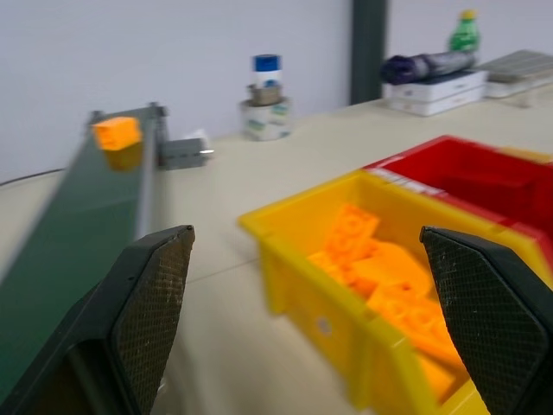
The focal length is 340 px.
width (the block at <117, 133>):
54 mm
